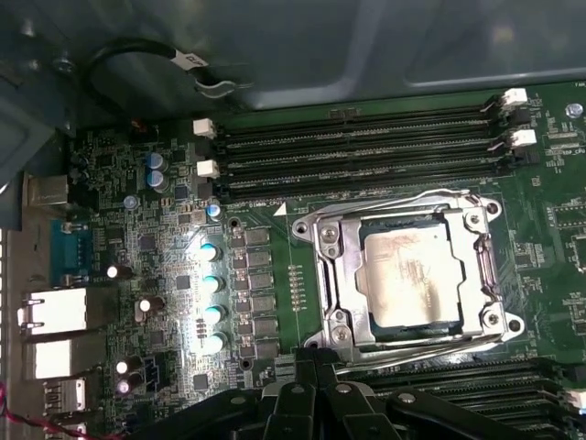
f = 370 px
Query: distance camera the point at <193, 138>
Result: 18.4cm
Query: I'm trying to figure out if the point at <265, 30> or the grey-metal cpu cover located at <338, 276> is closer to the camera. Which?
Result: The point at <265, 30>
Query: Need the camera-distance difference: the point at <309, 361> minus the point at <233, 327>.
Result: -3.1cm
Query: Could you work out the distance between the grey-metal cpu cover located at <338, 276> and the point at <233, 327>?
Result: 5.4cm
